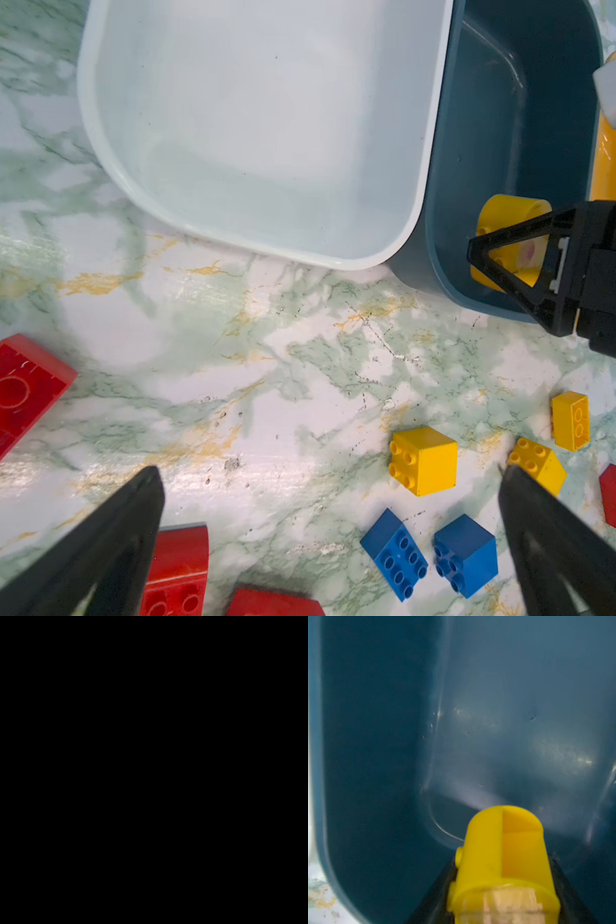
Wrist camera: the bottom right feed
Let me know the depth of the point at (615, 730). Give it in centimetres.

Approx. 9 centimetres

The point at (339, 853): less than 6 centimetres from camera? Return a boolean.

False

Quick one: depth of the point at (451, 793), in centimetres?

Approx. 14 centimetres

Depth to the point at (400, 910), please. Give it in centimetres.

Approx. 11 centimetres

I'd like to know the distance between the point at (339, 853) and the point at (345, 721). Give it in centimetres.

Approx. 6 centimetres

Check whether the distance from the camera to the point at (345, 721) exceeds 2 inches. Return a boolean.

True

